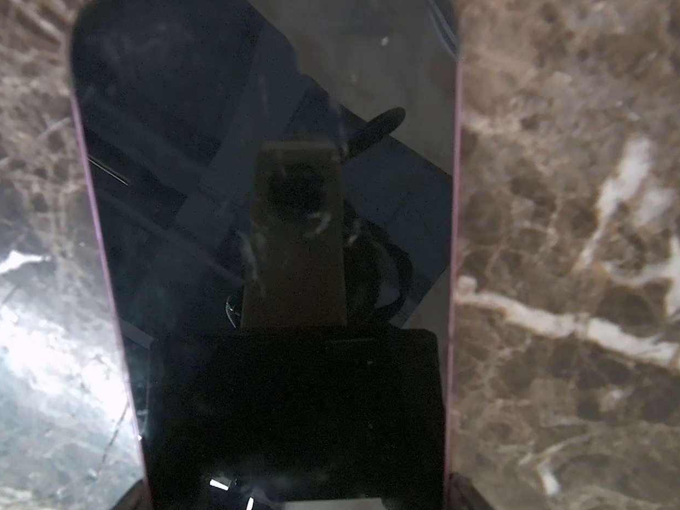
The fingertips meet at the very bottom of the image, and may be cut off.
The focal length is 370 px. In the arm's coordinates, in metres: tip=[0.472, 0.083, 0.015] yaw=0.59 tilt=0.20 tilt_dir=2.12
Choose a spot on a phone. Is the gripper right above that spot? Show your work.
Phone: pixel (267, 91)
Spot straight below the gripper: (297, 499)
Error right in the picture ≈ -0.006 m
Error up in the picture ≈ 0.090 m
Picture right, in the arm's axes = (cos(yaw), sin(yaw)) = (cos(0.59), sin(0.59)) = (0.831, 0.556)
Picture up, in the arm's axes = (-sin(yaw), cos(yaw)) = (-0.556, 0.831)
Move = error right * picture right + error up * picture up = -0.006 * (0.831, 0.556) + 0.090 * (-0.556, 0.831) = (-0.055, 0.071) m
Target = tip + move = (0.472, 0.083) + (-0.055, 0.071) = (0.417, 0.154) m
Length of the move = sqrt((-0.055)^2 + 0.071^2) = 0.090 m
Lined up (within 0.02 m)? 0.090 >= 0.02, so no
